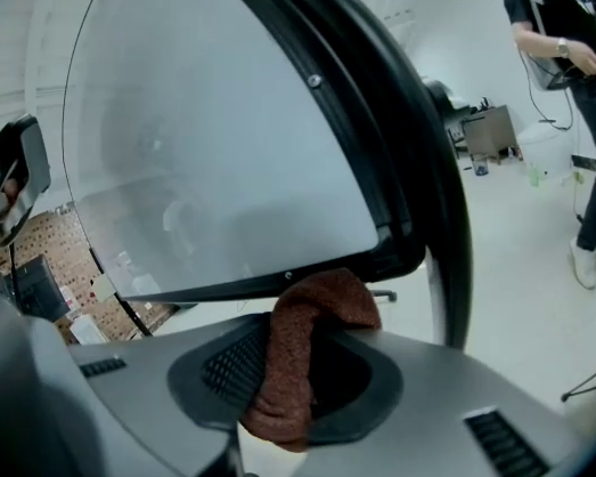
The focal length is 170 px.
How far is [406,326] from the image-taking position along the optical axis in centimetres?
81.1

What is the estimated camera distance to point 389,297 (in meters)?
1.021

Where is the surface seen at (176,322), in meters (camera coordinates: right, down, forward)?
(-1.748, 1.263, 2.074)

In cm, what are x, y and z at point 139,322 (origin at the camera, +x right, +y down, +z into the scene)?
(-88.1, 49.8, 71.1)

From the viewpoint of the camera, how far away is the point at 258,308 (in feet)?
4.994

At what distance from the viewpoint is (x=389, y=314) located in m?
0.932

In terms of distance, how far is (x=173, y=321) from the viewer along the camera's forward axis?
7.071 feet

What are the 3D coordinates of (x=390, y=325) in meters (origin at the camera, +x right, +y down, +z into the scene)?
(0.515, 0.489, 0.866)

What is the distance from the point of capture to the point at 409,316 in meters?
0.845

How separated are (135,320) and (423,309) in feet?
5.227

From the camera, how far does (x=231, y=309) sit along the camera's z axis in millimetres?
1698

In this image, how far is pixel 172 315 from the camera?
7.726ft

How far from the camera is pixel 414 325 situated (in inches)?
31.06
